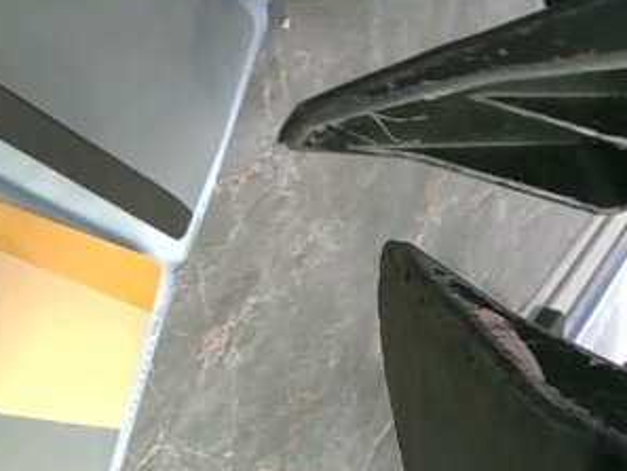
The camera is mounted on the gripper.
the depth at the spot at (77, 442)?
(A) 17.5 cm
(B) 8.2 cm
A
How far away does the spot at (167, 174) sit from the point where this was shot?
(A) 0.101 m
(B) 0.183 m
B
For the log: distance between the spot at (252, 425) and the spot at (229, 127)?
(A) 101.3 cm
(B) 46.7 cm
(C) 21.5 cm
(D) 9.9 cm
D
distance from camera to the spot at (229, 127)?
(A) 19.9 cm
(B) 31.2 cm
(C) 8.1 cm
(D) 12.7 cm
A
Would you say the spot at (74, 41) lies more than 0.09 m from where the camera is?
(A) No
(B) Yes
B
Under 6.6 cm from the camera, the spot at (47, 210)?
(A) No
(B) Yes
A
